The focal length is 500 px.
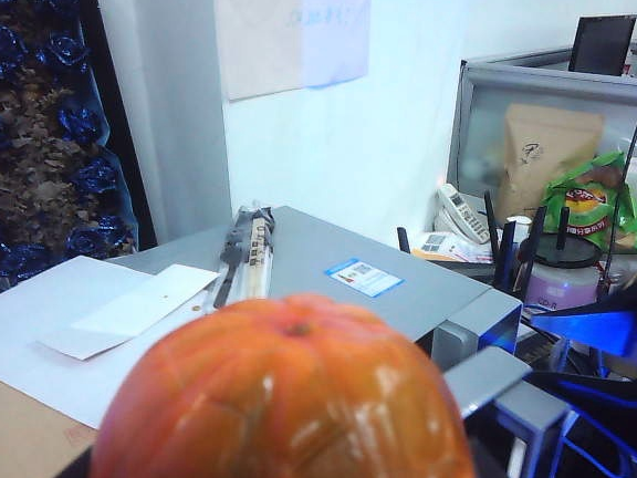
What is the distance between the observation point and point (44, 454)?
11.08 inches

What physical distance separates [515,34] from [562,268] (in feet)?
2.52

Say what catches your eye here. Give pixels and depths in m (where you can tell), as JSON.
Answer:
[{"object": "orange", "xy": [284, 397]}, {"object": "microwave", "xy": [338, 270], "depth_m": 0.478}]

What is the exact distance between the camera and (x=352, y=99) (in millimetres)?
830

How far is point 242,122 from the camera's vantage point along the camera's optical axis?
26.87 inches

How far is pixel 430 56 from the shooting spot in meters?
0.96

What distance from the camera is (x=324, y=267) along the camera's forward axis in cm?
48.5

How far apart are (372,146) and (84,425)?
0.71 meters

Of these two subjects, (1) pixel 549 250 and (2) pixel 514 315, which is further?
(1) pixel 549 250

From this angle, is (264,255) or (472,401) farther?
(264,255)

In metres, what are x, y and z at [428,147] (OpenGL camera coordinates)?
(0.233, 0.193, -1.055)

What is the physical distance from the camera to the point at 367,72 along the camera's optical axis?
0.84 meters

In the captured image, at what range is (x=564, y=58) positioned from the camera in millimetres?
1501

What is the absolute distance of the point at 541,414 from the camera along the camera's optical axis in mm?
310

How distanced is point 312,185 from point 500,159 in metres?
0.61

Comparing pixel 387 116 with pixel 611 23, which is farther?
pixel 611 23

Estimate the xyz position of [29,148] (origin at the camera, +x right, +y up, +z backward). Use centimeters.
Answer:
(-32.6, 10.2, -58.3)

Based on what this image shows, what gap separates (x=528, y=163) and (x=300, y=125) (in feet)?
1.82
